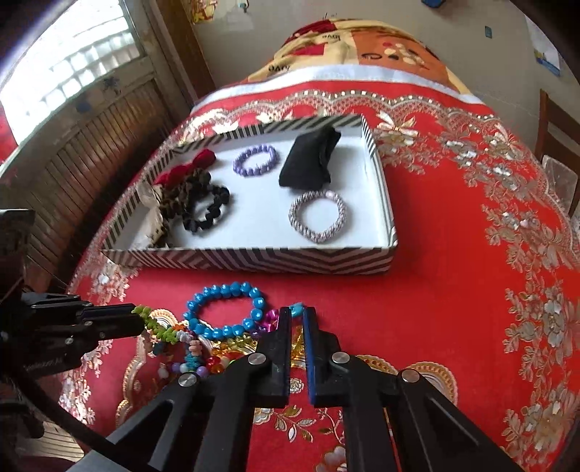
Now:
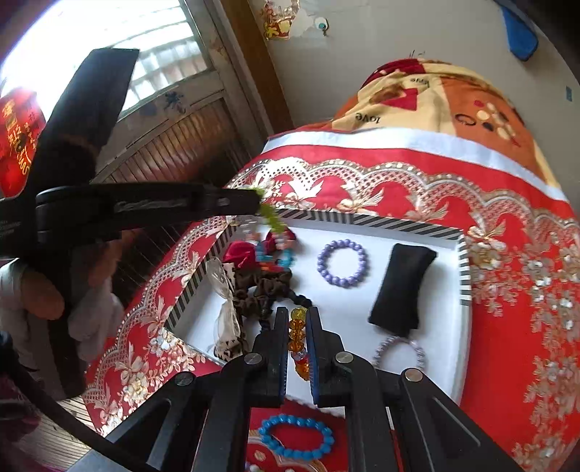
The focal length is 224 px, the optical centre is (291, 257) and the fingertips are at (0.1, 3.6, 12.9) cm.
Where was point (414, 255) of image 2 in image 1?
[315, 132]
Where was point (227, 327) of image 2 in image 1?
[153, 225]
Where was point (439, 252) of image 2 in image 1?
[346, 136]
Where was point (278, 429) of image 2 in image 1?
[204, 308]
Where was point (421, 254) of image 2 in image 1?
[321, 130]
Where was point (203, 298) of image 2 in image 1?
[138, 224]
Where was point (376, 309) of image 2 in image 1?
[284, 174]
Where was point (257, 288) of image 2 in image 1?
[181, 194]
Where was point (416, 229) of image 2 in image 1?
[319, 124]
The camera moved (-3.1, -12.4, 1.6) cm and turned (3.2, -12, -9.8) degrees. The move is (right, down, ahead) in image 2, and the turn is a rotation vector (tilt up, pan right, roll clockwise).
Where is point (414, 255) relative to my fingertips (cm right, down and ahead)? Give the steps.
Same point in image 1: (315, 132)
Lens distortion: too large to triangulate
Estimated depth ≈ 21.6 cm
Right of the camera ≈ 13.2 cm
Down from the camera ≈ -0.3 cm
Offset = (right, down, depth) - fingertips = (13.2, -0.3, 21.6) - (0.1, 3.6, 12.9) = (13.1, -3.9, 8.7) cm
Would closing now pinch that exact spot? no
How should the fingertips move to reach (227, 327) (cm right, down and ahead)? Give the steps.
Same point in image 1: (153, 225)
Lens distortion: too large to triangulate
Estimated depth ≈ 22.5 cm
Right of the camera ≈ -6.9 cm
Down from the camera ≈ 7.4 cm
Offset = (right, down, depth) - fingertips = (-6.9, 7.4, 22.5) - (0.1, 3.6, 12.9) = (-7.0, 3.8, 9.6) cm
Would closing now pinch that exact spot? no
